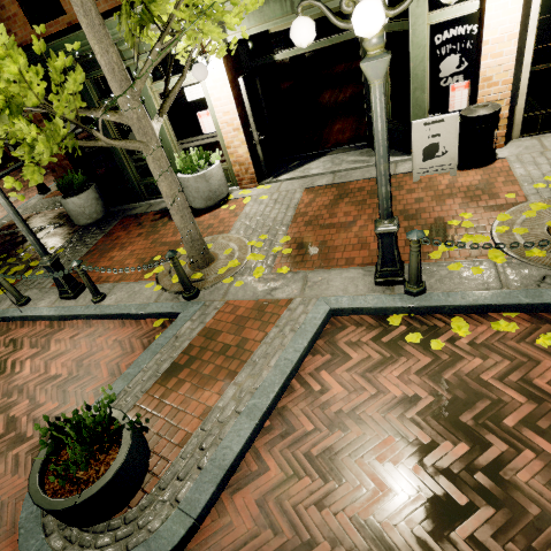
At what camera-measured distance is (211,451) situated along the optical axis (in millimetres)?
3579

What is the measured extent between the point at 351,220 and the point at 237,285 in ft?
7.89

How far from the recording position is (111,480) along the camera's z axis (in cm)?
299

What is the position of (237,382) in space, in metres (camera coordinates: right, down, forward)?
(-0.46, 1.28, 4.24)

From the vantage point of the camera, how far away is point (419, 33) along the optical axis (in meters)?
6.80

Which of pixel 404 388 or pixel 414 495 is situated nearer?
pixel 414 495

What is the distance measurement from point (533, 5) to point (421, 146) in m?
2.51

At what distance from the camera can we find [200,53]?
5.37m

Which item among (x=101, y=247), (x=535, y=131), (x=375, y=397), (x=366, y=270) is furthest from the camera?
(x=101, y=247)

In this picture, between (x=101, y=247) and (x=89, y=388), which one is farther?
(x=101, y=247)

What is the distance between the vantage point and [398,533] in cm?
279

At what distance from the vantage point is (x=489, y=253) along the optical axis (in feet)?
16.5

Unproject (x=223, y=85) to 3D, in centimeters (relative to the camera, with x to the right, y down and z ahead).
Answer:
(-109, -385, 787)

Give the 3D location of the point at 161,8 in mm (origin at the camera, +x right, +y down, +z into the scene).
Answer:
(-1110, -2549, 3731)

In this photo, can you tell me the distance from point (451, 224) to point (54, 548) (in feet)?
20.8

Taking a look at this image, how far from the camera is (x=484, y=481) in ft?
9.72

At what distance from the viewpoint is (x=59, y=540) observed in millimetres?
3174

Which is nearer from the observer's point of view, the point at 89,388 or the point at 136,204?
the point at 89,388

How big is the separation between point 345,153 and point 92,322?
6.76 metres

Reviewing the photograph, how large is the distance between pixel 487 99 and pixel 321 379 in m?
6.07

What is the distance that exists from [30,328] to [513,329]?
770 centimetres

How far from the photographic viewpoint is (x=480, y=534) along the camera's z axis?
268 cm

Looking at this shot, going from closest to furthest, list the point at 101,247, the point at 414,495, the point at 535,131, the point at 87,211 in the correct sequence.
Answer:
the point at 414,495
the point at 535,131
the point at 101,247
the point at 87,211
